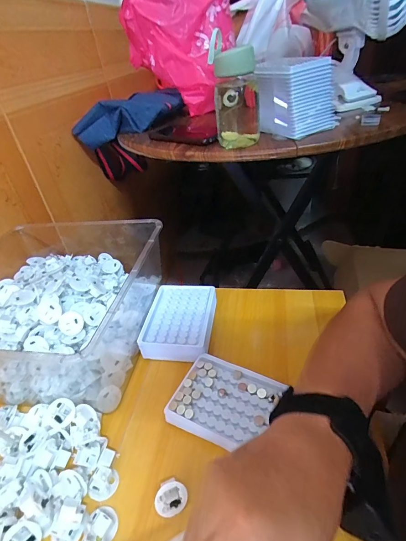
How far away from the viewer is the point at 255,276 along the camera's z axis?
2.843 ft

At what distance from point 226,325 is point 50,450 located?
292 mm

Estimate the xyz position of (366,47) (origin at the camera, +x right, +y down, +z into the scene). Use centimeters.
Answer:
(30.9, -42.1, 58.6)

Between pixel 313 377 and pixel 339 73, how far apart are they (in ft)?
2.08

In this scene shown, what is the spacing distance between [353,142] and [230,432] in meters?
0.48

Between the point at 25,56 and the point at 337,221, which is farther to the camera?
the point at 337,221

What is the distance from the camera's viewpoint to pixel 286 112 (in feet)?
1.69

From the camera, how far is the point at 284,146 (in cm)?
51.1

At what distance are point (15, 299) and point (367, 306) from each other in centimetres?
46.1

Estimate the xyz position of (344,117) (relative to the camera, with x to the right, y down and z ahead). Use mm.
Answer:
(288, -312, 634)

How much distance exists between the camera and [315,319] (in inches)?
19.96

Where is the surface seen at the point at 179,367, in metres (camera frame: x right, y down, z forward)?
(-0.035, 0.142, 0.454)

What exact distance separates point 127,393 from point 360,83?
0.72 meters

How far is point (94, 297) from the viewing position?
1.602ft

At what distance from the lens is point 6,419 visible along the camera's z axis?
41.3cm

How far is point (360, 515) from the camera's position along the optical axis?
0.21 metres

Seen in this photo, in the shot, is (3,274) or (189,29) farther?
(189,29)

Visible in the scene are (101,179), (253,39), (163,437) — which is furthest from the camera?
(101,179)

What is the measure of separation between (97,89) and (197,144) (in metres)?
0.43

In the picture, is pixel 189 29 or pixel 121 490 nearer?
pixel 121 490

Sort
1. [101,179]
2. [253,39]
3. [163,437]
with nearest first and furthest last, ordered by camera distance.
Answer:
1. [163,437]
2. [253,39]
3. [101,179]

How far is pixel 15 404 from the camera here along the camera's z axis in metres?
0.43

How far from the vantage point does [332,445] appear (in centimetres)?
20.8
